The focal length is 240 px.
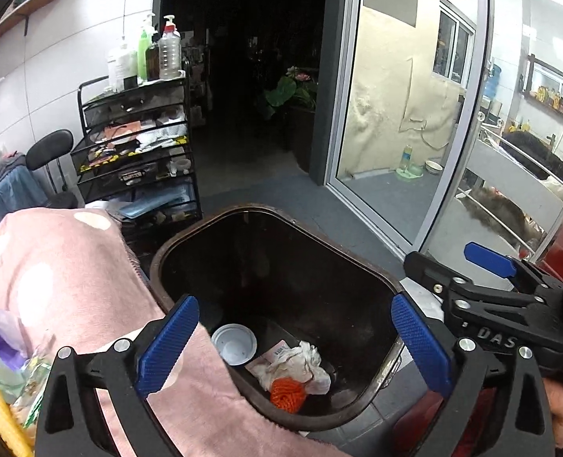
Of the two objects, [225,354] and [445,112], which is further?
[445,112]

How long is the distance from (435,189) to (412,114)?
64.6 cm

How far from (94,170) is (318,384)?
694 millimetres

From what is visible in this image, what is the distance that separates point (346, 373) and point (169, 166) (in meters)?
0.622

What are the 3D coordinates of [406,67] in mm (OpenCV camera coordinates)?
(875, -1156, 1268)

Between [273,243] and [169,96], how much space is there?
0.547 meters

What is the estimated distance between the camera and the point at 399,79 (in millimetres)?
1314

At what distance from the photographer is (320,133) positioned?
149.4 centimetres

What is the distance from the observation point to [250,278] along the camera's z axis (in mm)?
445

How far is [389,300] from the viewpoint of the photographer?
0.853 ft

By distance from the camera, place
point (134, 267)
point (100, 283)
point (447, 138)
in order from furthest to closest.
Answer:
point (447, 138), point (134, 267), point (100, 283)

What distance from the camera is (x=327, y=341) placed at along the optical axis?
0.418m

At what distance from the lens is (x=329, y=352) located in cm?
43.1

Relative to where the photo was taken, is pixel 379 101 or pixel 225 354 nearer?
pixel 225 354

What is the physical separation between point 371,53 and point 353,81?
9.59 inches

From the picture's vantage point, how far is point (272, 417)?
0.149 meters

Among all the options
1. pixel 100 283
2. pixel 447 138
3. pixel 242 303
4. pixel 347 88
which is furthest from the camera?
pixel 447 138

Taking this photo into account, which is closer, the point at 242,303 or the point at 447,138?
the point at 242,303

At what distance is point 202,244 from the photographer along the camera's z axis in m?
0.344

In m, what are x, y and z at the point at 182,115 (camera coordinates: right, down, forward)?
(-0.292, -0.326, 0.602)

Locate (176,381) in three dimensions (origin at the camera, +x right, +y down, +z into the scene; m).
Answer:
(-0.074, 0.105, 0.130)

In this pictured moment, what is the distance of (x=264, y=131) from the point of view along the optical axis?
268.1cm

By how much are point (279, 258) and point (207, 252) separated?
0.116 m
